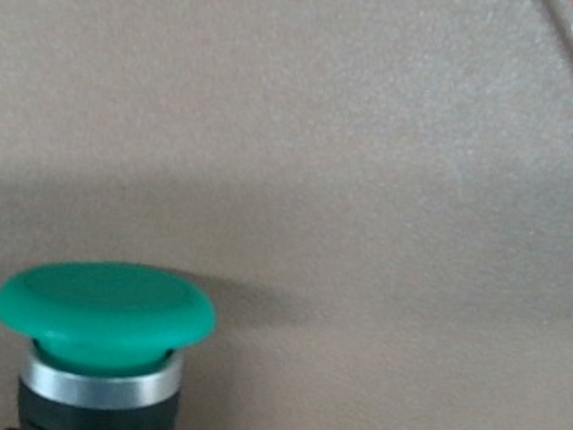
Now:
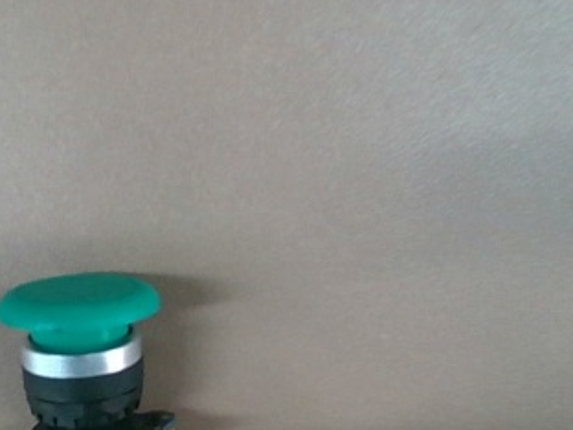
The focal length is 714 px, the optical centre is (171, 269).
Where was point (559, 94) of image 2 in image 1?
[285, 24]
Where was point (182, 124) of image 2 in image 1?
out of view
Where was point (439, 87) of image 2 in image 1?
out of view
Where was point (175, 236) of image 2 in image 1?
out of view
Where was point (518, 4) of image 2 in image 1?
out of view
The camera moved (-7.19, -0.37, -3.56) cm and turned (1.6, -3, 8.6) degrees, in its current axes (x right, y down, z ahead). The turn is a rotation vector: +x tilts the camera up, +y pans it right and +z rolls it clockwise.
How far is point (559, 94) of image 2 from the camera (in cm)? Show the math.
Match in image 1: (285, 24)
Lens distortion: small
With the camera's turn undone = (285, 24) rotated by (-1.6, 3, -8.6) degrees = (286, 27)
Shift in x = 286 - 559 = -273 px
Pixels from centre = 286 - 171 = 115 px
Depth = (focal length * move right - pixels from centre * move ahead) / shift = (714 * (-7.19) - 115 * (-3.56)) / (-273) = (-5133.66 - (-409.4)) / (-273) = -4724.26 / (-273) = 17.3 cm
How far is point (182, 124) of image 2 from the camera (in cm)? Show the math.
Match in image 1: out of view, so can't triangulate
Estimated depth ≈ 18.1 cm
